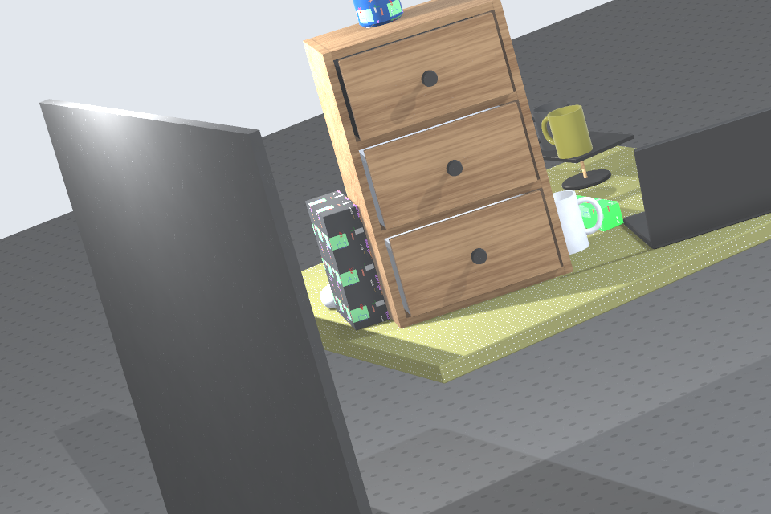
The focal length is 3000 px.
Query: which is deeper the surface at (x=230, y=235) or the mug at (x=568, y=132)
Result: That would be the mug at (x=568, y=132).
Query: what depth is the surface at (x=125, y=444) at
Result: Maybe 7.15 m.
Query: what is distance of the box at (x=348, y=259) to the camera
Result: About 5.10 m from the camera.
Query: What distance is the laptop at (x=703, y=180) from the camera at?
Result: It's about 5.05 m away.
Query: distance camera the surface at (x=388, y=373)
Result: That's 7.11 m.
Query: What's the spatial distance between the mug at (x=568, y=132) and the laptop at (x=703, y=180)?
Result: Looks like 0.54 m.
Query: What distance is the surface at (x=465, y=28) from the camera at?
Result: Approximately 4.97 m.
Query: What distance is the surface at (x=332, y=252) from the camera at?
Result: 5.10 m from the camera.
